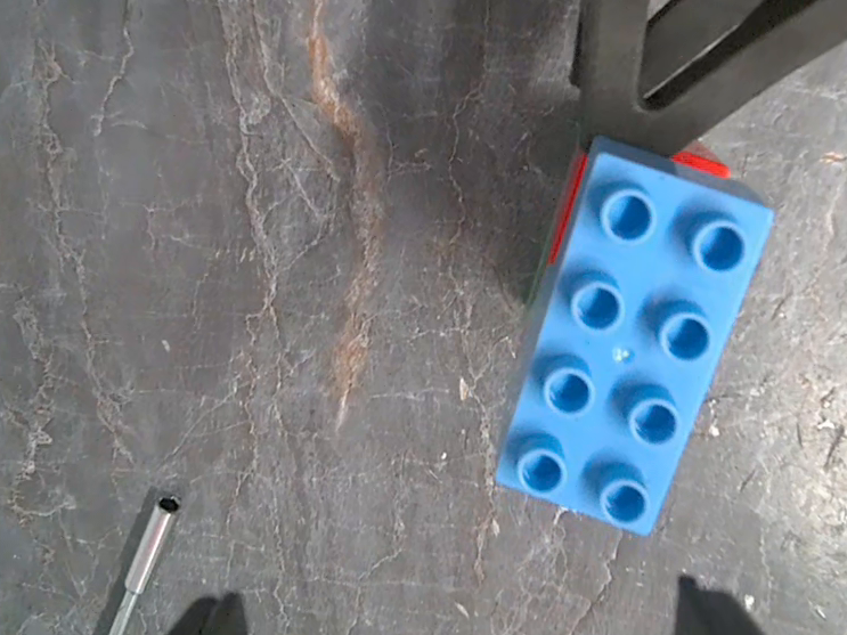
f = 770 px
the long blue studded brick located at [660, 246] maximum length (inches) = 2.5
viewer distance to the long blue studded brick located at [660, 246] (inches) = 5.2
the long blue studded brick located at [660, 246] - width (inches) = 1.3
